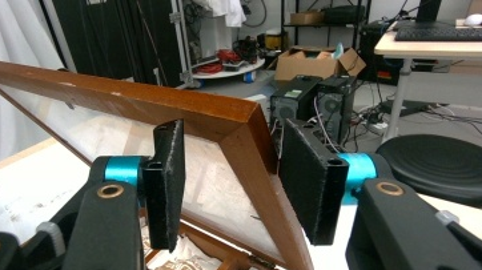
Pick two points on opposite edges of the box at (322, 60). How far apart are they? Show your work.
Actual size ~ 65.2 cm
Edges: (277, 64), (361, 58)
Apparent size = sqrt((361 - 277)**2 + (64 - 58)**2) = 84 px
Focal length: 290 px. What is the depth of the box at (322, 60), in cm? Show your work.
Distance = focal length * actual size / apparent size = 290 * 65.2 / 84 = 225.1 cm
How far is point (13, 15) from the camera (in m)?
1.501
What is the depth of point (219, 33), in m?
2.920
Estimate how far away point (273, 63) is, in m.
3.015
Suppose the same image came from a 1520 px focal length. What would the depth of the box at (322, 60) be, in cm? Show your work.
Distance = focal length * actual size / apparent size = 1520 * 65.2 / 84 = 1179.8 cm
